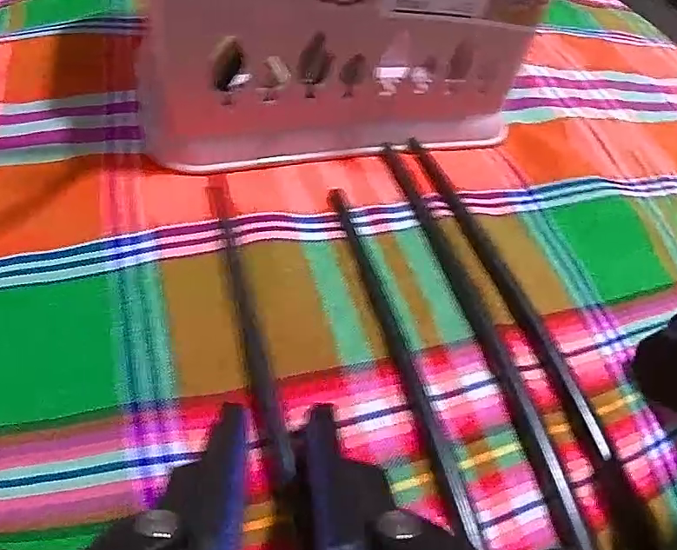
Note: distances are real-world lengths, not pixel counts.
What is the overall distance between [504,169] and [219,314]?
0.415ft

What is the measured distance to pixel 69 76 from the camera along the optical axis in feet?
0.631

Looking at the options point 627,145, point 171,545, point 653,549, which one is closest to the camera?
point 171,545

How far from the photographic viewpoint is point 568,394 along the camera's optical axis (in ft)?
0.474

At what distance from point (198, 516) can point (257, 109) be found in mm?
130

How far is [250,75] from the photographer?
157mm

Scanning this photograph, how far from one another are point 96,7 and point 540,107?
22.1cm

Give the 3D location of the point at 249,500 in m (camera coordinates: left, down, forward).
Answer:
(0.020, 0.052, 0.115)

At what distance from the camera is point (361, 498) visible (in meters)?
0.089

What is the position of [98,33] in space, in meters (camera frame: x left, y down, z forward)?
(0.107, -0.112, 0.210)

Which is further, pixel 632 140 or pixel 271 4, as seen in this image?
pixel 632 140

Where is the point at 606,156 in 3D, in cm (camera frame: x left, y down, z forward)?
(-12.5, -5.4, 22.1)

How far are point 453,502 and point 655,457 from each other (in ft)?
0.235

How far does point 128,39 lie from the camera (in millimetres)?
212

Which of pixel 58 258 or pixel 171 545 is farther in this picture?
pixel 58 258

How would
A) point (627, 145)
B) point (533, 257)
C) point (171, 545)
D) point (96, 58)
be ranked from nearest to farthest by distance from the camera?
point (171, 545)
point (533, 257)
point (96, 58)
point (627, 145)

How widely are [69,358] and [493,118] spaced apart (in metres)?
0.180

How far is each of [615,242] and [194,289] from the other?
0.155 metres

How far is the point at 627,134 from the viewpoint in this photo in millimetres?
238

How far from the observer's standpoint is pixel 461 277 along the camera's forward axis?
162mm

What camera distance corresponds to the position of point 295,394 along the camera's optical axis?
0.434ft

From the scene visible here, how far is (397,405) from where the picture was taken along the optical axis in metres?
0.136
